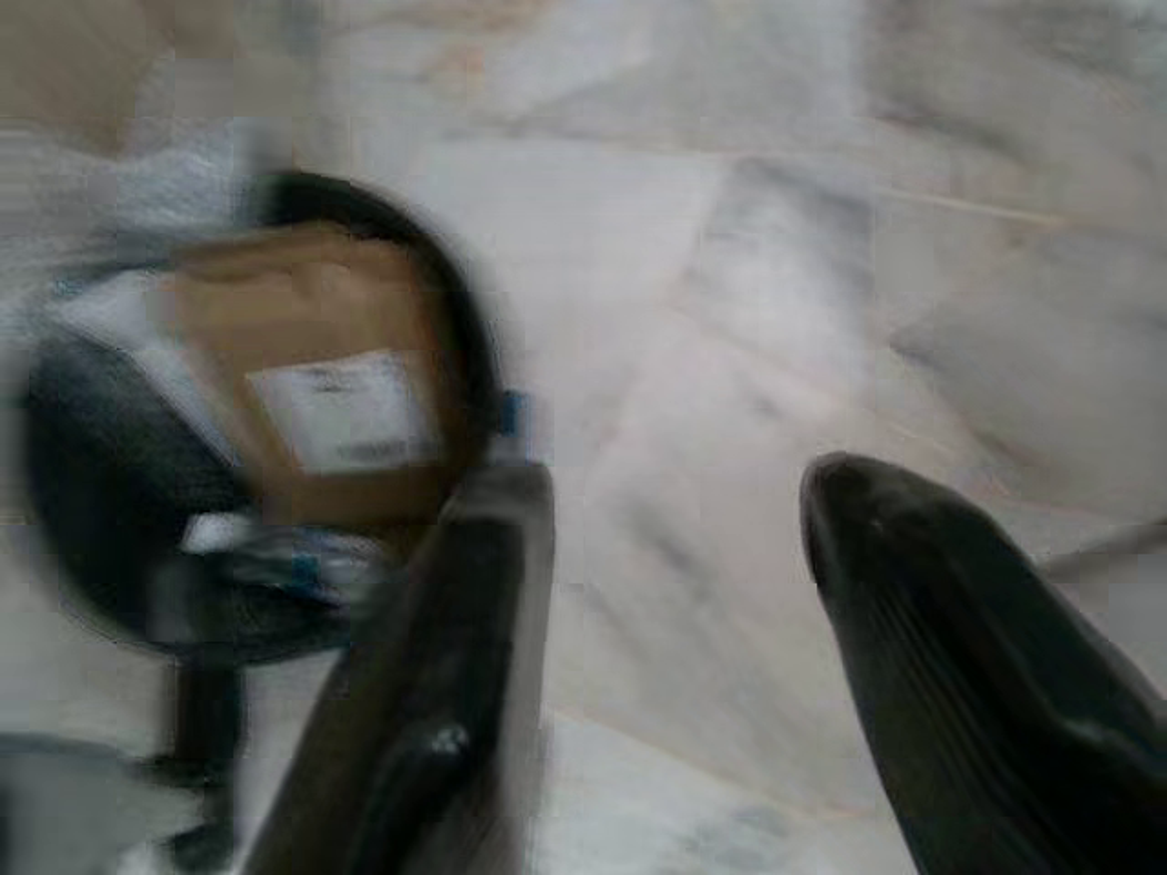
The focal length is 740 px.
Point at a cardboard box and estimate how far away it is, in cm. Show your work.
Location: (314, 323)
Edges: (235, 406), (450, 350)
Size in the image = √((450 - 235)² + (406 - 350)²) = 222 px
True size ≈ 14.2 cm
Depth = focal length × true size / size in the image = 740 × 14.2 / 222 = 47.3 cm
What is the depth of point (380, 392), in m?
0.471
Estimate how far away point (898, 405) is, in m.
0.684
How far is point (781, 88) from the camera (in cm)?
73.9
